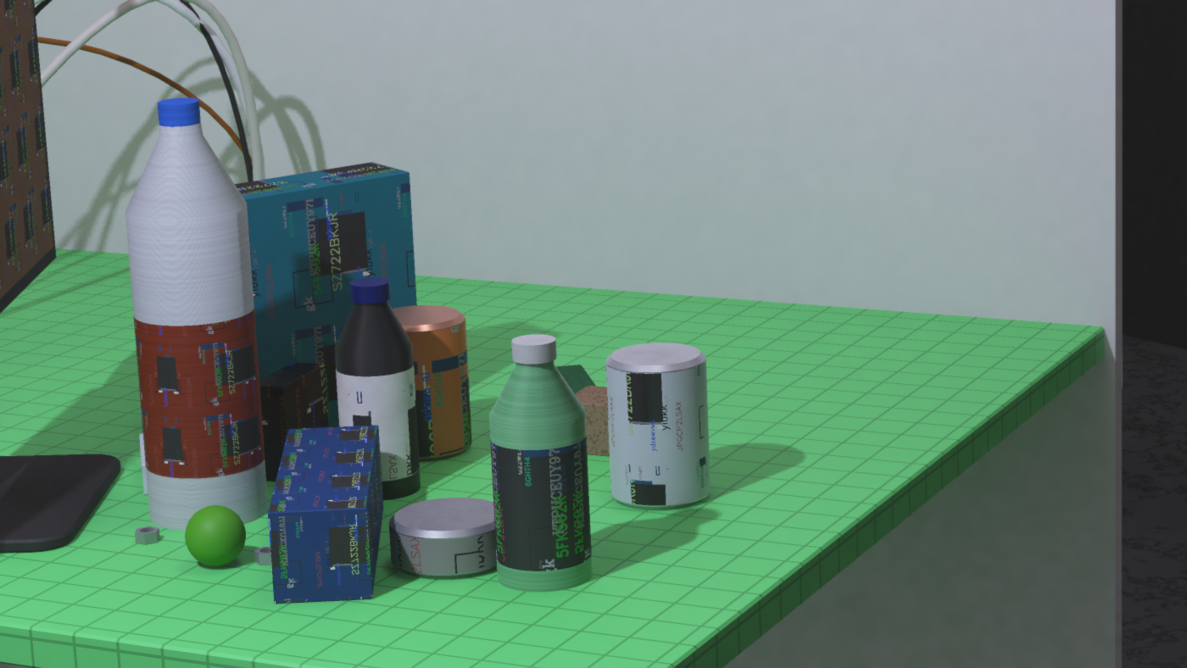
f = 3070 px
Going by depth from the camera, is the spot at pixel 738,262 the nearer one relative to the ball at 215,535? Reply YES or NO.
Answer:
NO
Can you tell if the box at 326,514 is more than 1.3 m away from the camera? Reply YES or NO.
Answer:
YES
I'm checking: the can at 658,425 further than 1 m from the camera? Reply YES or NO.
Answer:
YES
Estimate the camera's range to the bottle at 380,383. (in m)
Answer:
2.28
